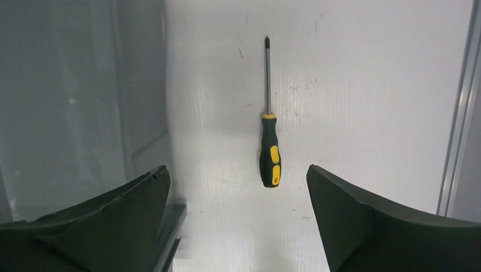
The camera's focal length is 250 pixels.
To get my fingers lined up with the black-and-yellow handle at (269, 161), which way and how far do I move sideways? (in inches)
1.5 in to the right, more or less.
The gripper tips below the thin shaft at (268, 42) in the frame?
Yes.
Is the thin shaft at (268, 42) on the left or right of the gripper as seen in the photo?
Should be right.
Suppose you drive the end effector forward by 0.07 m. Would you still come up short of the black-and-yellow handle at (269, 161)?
Yes.
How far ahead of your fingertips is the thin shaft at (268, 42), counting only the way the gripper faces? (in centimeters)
About 21.0 cm along the axis.
